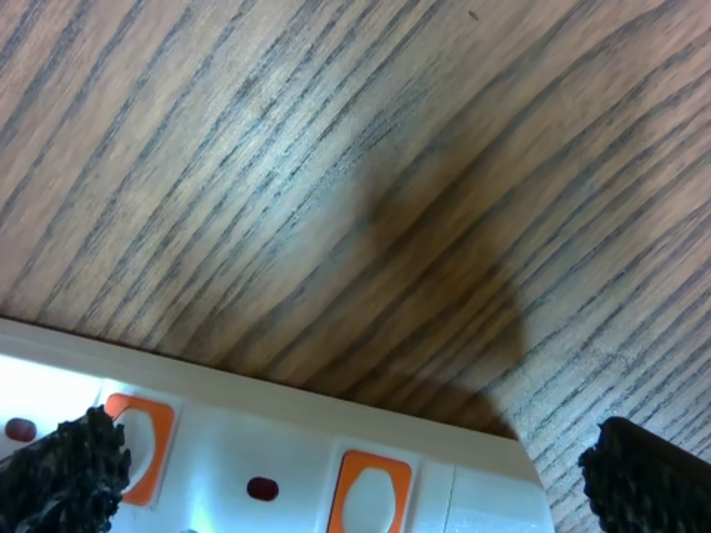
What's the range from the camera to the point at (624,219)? It's 11.0 cm away.
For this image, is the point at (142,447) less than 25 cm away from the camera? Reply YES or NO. YES
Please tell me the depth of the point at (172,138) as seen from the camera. 11.4 cm from the camera.
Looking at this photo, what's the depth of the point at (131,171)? Estimated at 11.6 cm.
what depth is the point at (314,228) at Depth: 11.5 cm.
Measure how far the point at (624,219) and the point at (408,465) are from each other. ~7.5 cm
